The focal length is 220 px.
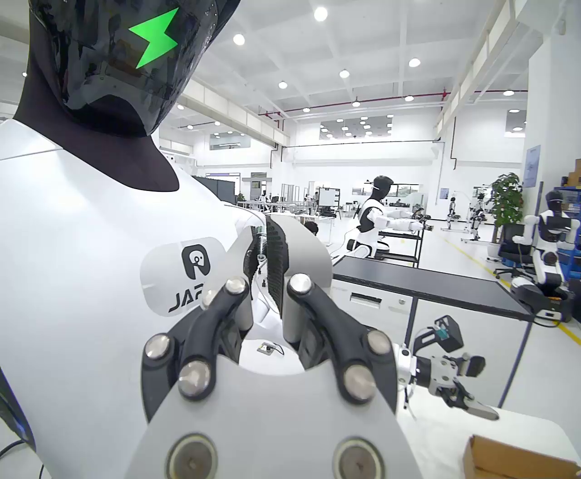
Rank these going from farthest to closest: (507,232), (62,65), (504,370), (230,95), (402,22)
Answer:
(230,95)
(402,22)
(507,232)
(504,370)
(62,65)

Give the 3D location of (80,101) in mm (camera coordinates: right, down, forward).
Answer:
(-187, -122, 194)

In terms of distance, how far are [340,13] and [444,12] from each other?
1810mm

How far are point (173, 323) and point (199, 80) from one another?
274.66 inches

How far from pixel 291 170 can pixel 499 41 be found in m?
5.973

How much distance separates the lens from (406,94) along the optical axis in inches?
244.27

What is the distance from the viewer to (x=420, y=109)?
257.83 inches

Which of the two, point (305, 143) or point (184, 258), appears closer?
point (184, 258)

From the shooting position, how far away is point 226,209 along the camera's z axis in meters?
0.326

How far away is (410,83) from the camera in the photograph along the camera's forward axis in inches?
224.35

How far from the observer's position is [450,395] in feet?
1.207

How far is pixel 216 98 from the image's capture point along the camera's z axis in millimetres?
6085

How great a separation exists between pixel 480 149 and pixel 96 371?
26.968 feet

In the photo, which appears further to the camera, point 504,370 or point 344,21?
point 344,21

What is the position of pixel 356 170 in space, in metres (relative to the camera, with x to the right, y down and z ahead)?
(2.494, -2.016, 7.187)

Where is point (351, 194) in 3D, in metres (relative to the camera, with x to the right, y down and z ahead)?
(2.311, -1.211, 7.171)

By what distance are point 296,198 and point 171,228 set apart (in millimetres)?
7328

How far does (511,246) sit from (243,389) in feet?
15.640

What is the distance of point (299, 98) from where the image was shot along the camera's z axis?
22.743ft

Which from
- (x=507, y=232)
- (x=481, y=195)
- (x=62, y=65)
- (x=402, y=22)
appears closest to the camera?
(x=62, y=65)

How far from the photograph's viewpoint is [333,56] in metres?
4.846

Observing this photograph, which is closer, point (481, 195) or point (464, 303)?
point (464, 303)

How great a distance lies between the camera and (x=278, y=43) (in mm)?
4525
